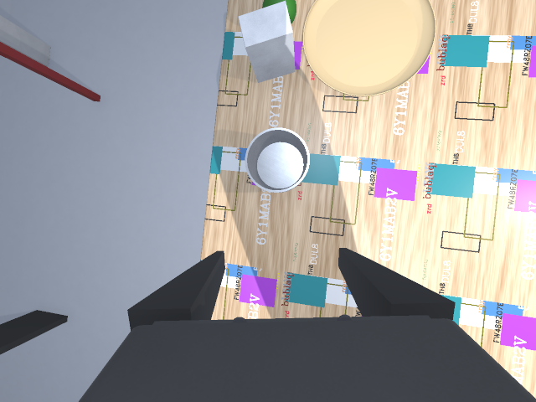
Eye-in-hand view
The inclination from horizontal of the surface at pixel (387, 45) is 0°.
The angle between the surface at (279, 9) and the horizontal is 0°.
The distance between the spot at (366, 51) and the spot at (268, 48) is 18.2cm.
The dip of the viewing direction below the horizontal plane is 82°.
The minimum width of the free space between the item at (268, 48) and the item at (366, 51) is 2.1cm.
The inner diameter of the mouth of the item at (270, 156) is 9.5cm.
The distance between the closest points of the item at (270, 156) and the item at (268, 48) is 10.6cm.
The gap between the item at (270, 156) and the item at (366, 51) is 10.6cm.
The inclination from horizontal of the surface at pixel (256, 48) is 89°.
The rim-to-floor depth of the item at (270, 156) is 5.4cm.
